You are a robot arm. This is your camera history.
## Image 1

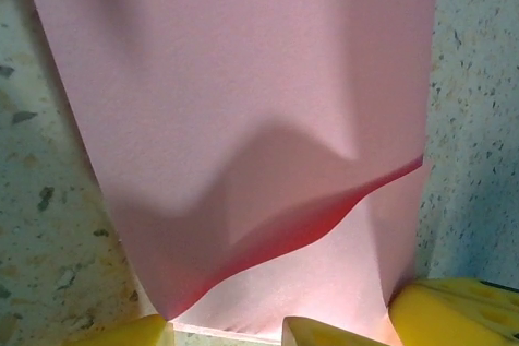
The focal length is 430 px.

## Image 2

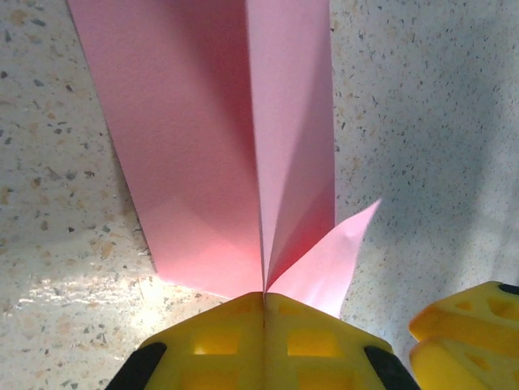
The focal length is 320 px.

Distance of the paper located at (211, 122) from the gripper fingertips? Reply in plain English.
The paper located at (211, 122) lies roughly 6.5 cm from the fingertips.
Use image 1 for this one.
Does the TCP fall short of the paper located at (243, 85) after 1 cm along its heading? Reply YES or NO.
YES
